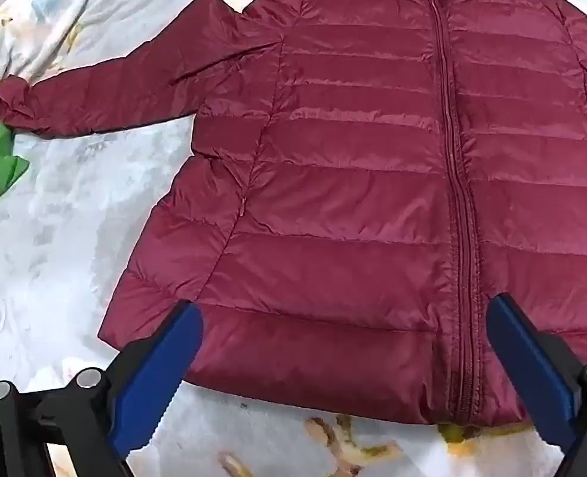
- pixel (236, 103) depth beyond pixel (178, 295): 9.2cm
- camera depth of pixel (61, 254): 32.7cm
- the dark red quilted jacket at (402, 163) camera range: 27.9cm
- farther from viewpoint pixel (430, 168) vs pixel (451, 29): pixel (451, 29)
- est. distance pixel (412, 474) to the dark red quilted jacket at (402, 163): 23.2cm
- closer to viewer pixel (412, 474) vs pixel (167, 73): pixel (412, 474)
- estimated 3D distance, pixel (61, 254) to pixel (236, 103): 24.3cm
